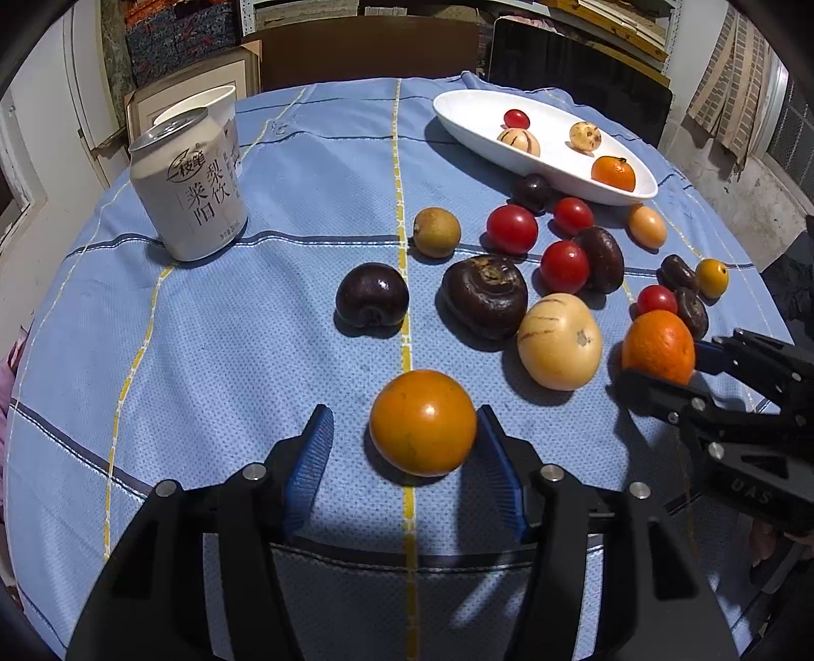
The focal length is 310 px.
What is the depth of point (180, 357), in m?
0.135
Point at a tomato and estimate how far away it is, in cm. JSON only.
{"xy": [510, 226], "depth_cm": 16.4}
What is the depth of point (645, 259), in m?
0.199
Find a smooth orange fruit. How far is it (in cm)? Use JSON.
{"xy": [422, 416], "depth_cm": 9.4}
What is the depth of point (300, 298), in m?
0.158
